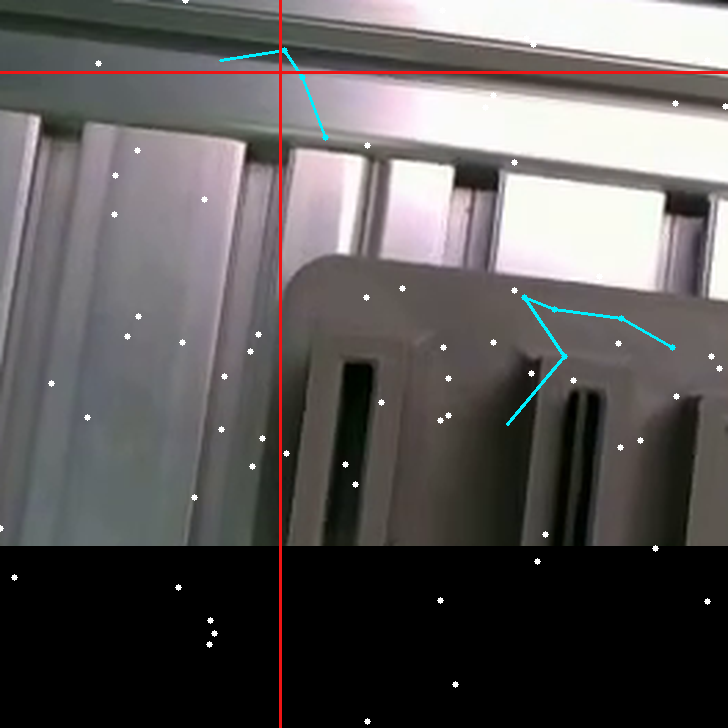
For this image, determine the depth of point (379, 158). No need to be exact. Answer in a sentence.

The distance between the lens and point (379, 158) is 205 mm.

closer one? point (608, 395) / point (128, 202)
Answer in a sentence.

Between point (128, 202) and point (608, 395), the nearer to the camera turns out to be point (608, 395).

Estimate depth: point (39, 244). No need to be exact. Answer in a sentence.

Relative to the camera, point (39, 244) sits at a depth of 205 mm.

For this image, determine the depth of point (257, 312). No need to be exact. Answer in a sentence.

Along the camera's viewing axis, point (257, 312) is 202 mm out.

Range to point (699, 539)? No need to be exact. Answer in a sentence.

From the lens, point (699, 539) is about 180 mm away.

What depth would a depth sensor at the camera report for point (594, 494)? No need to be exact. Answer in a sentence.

Measured from the camera, point (594, 494) is 169 mm away.

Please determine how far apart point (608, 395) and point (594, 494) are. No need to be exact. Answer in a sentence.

The straight-line distance between point (608, 395) and point (594, 494) is 16 mm.

